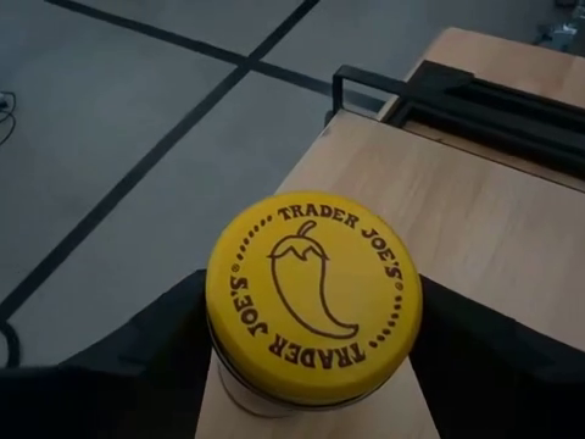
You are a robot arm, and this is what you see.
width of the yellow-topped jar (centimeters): 4.4
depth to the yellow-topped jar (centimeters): 7.8
